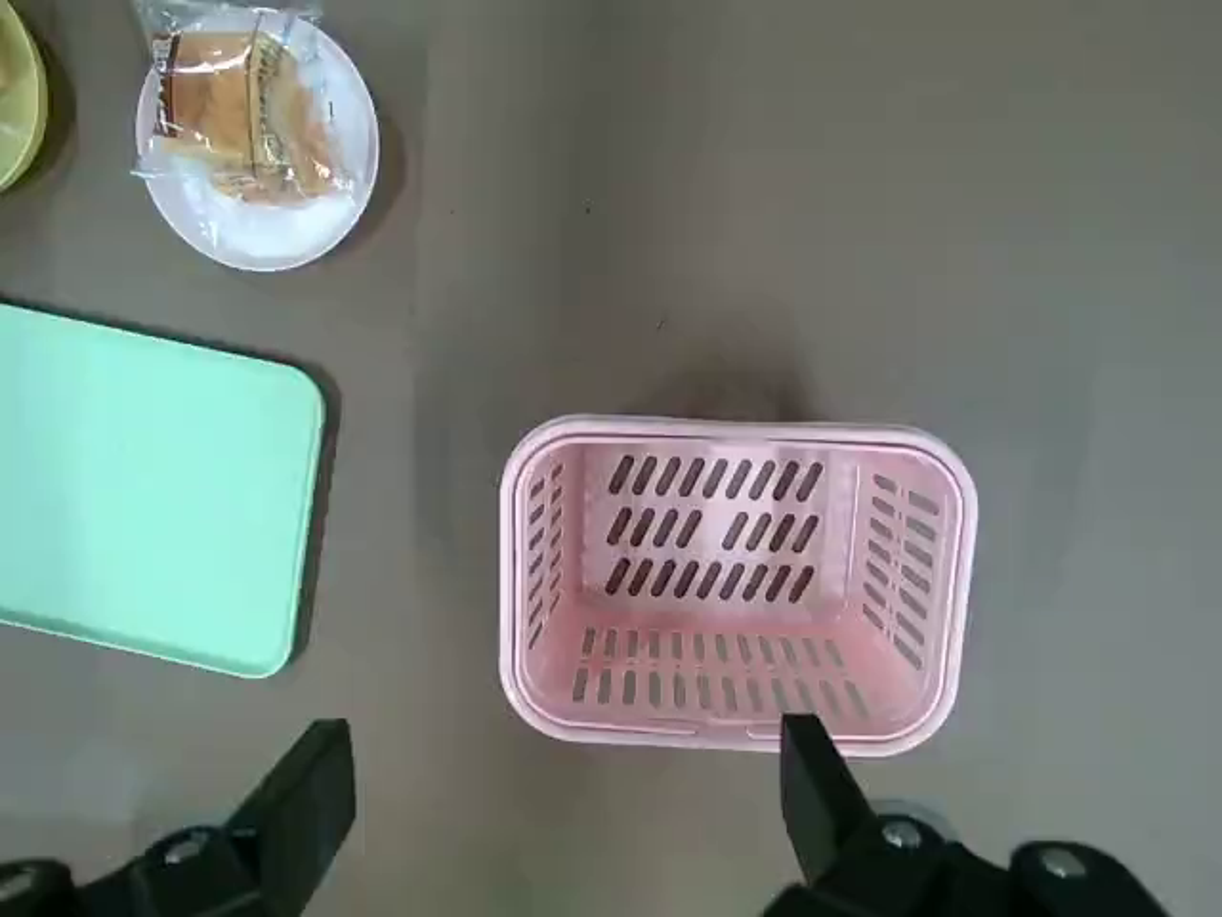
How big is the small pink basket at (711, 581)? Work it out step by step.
Physical size: about 27.6 cm
Edges: (501, 573), (966, 596)
Apparent size = sqrt((966 - 501)^2 + (596 - 573)^2) = 466 px
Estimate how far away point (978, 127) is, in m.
0.524
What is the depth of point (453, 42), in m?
0.538
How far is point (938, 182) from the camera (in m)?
0.532
